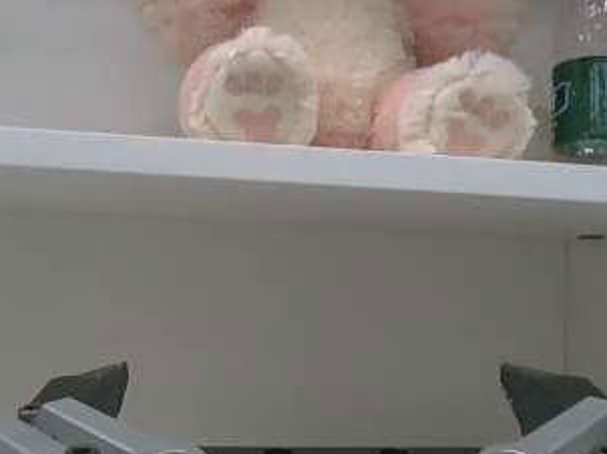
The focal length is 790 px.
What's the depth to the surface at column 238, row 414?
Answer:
59.7cm
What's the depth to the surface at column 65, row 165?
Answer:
35.9cm
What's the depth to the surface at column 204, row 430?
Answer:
59.3cm
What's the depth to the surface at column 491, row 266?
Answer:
62.5cm
